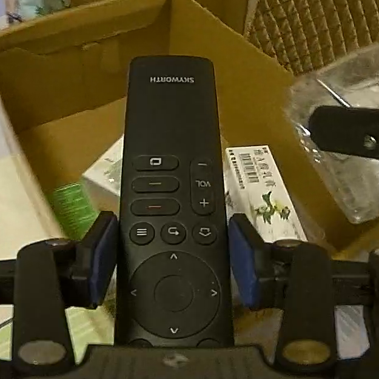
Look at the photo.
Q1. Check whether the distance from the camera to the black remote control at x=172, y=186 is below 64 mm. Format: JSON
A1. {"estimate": false}

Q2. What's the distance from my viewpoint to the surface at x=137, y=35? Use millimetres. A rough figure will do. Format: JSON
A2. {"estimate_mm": 452}

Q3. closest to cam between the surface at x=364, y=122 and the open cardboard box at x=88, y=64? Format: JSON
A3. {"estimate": "surface at x=364, y=122"}

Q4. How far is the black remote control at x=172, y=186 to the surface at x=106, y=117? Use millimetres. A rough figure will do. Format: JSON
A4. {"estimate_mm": 347}

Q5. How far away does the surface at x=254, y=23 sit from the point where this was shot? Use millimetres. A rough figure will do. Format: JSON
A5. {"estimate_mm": 878}

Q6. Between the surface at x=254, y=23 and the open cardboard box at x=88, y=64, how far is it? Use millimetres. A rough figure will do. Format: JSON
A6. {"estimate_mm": 537}

